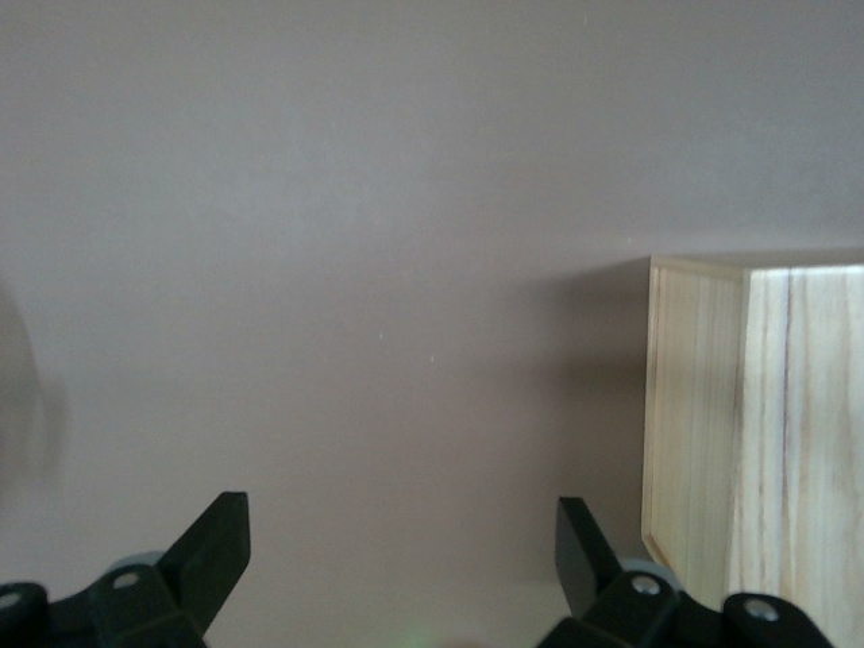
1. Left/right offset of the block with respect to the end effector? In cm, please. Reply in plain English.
The lateral offset of the block from the gripper fingertips is 25.7 cm right.
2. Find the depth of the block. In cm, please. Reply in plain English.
The range from the camera to the block is 40.3 cm.
